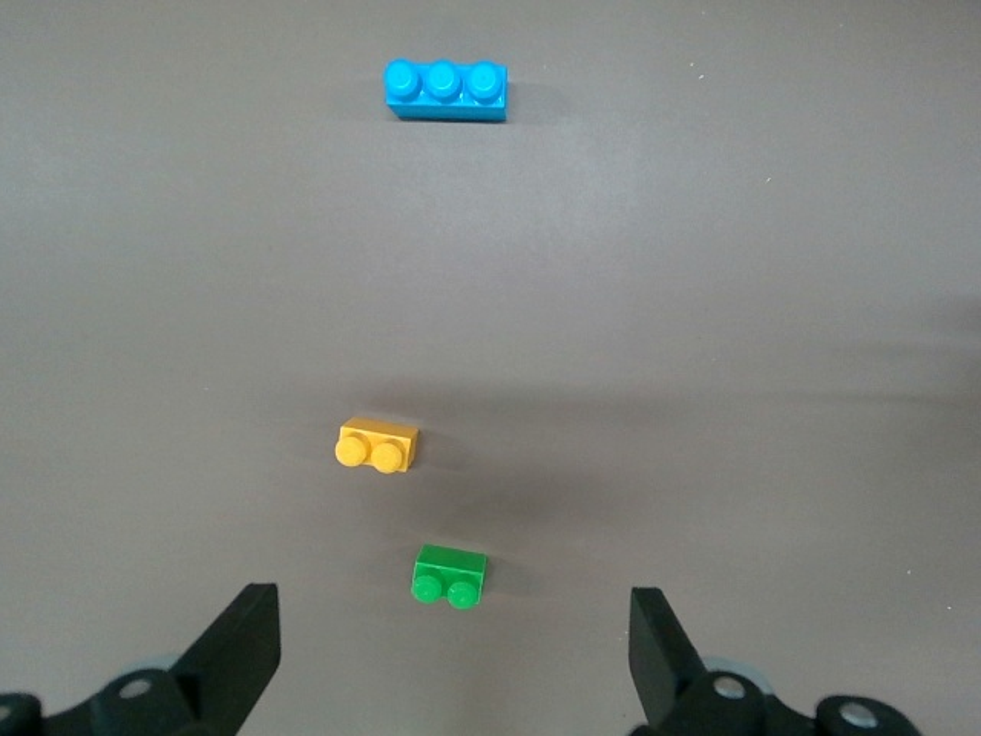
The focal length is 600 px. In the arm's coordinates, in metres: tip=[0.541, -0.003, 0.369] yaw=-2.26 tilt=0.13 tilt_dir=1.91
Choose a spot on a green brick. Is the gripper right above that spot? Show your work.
Green brick: at (448, 574)
Spot straight below the gripper: (511, 361)
Offset right in the picture ~ -0.057 m
Offset up in the picture ~ -0.184 m
Picture right, in the arm's axes = (cos(yaw), sin(yaw)) = (cos(-2.26), sin(-2.26)) = (-0.636, -0.772)
Picture up, in the arm's axes = (-sin(yaw), cos(yaw)) = (0.772, -0.636)
Move = offset right * picture right + offset up * picture up = -0.057 * (-0.636, -0.772) + (-0.184) * (0.772, -0.636) = (-0.106, 0.161) m
Goal = tip + move = (0.541, -0.003) + (-0.106, 0.161) = (0.435, 0.158) m
Length of the move = sqrt((-0.106)**2 + 0.161**2) = 0.193 m
Lined up (within 0.02 m)? 0.193 >= 0.02, so no
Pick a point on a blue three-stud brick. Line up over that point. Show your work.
Blue three-stud brick: at (440, 91)
Spot straight below the gripper: (511, 361)
Offset right in the picture ~ -0.049 m
Offset up in the picture ~ 0.219 m
Picture right, in the arm's axes = (cos(yaw), sin(yaw)) = (cos(-2.26), sin(-2.26)) = (-0.636, -0.772)
Picture up, in the arm's axes = (-sin(yaw), cos(yaw)) = (0.772, -0.636)
Move = offset right * picture right + offset up * picture up = -0.049 * (-0.636, -0.772) + 0.219 * (0.772, -0.636) = (0.200, -0.101) m
Goal = tip + move = (0.541, -0.003) + (0.200, -0.101) = (0.741, -0.104) m
Length of the move = sqrt(0.200**2 + (-0.101)**2) = 0.224 m
Lined up to begin with (within 0.02 m)? 0.224 >= 0.02, so no
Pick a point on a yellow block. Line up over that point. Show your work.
Yellow block: at (383, 445)
Spot straight below the gripper: (511, 361)
Offset right in the picture ~ -0.106 m
Offset up in the picture ~ -0.062 m
Picture right, in the arm's axes = (cos(yaw), sin(yaw)) = (cos(-2.26), sin(-2.26)) = (-0.636, -0.772)
Picture up, in the arm's axes = (-sin(yaw), cos(yaw)) = (0.772, -0.636)
Move = offset right * picture right + offset up * picture up = -0.106 * (-0.636, -0.772) + (-0.062) * (0.772, -0.636) = (0.020, 0.121) m
Goal = tip + move = (0.541, -0.003) + (0.020, 0.121) = (0.561, 0.118) m
Length of the move = sqrt(0.020**2 + 0.121**2) = 0.123 m
Lined up to begin with (within 0.02 m)? 0.123 >= 0.02, so no
